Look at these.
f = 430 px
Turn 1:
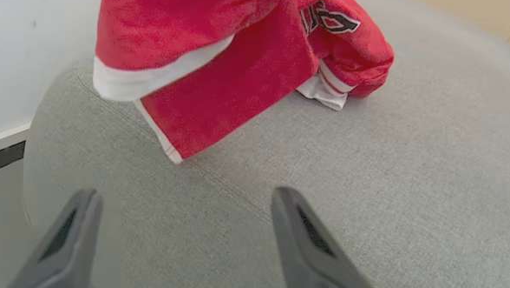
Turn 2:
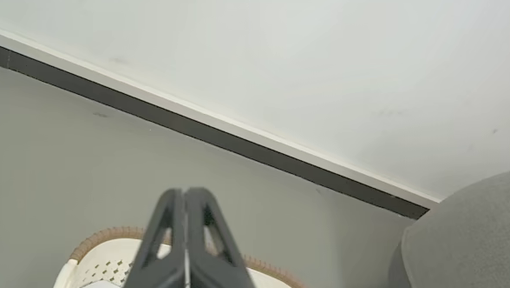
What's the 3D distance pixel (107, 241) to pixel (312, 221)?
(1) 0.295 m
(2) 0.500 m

(2)

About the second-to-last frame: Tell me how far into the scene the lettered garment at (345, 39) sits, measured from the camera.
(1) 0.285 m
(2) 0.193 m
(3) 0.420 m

(3)

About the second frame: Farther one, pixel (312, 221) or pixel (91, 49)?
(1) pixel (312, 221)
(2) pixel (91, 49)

(1)

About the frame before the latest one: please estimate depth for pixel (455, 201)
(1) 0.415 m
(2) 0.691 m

(1)

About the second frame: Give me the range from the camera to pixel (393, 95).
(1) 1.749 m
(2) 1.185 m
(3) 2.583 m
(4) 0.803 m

(4)

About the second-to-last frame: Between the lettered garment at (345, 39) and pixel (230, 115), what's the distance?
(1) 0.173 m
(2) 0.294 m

(1)

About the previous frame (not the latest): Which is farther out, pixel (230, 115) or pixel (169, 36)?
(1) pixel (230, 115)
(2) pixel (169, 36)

(1)

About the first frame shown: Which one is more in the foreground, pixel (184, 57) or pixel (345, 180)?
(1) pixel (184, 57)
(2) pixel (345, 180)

(1)

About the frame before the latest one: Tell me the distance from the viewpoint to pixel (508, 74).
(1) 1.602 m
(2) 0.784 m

(2)

